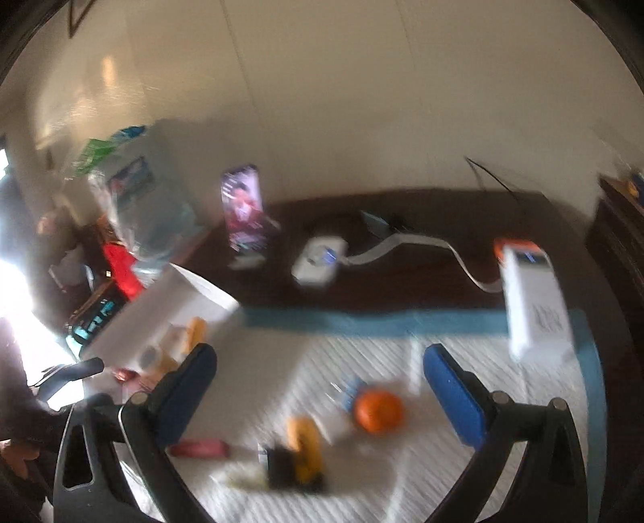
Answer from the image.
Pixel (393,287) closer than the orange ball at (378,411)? no
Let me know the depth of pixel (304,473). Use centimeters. approx. 16 centimeters
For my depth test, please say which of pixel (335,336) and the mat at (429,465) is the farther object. pixel (335,336)
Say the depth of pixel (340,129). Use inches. approx. 20 inches
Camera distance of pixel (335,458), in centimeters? approx. 17 centimeters
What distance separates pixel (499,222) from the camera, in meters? approx. 0.36 meters
